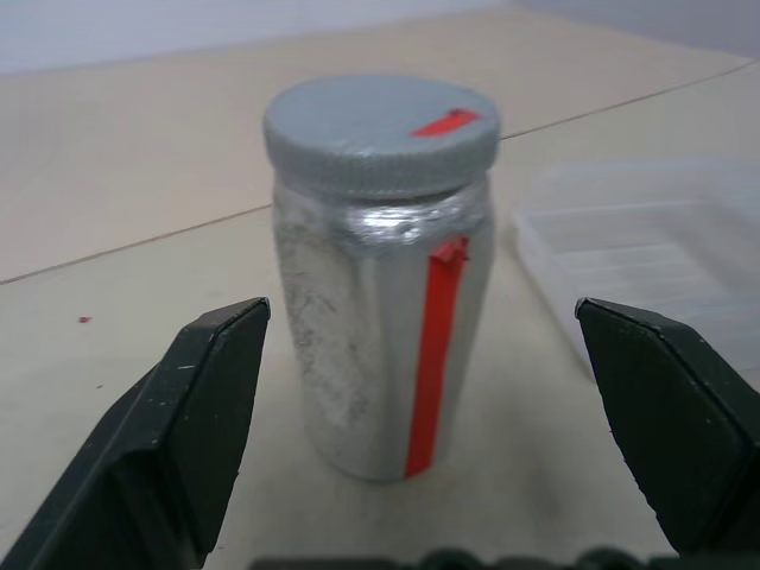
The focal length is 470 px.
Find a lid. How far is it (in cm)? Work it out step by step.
Position in the image: (381, 132)
Opposite edges: (263, 134), (498, 141)
Span in pixels = √((498 − 263)² + (141 − 134)²) = 235 px
Real span ≈ 4.8 cm
Distance from the camera = focal length × real span ÷ span in pixels = 470 × 4.8 ÷ 235 = 9.6 cm
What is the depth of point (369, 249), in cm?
9.2
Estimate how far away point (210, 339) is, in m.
0.075
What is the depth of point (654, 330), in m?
0.078
